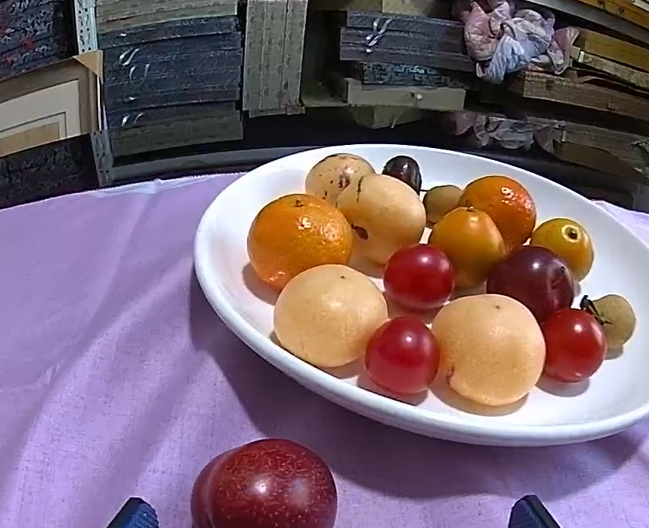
Am I right that the spot at pixel x=128, y=452 is closer to the camera than the spot at pixel x=353, y=242, or not? Reply YES or NO. YES
How far into the scene is the spot at pixel x=297, y=309, counting from the camera? Give it in inches. No need to be exact. 7 inches
Can you tell how far the spot at pixel x=65, y=82 is from the camera? Give it in inches. No need to be exact. 41 inches
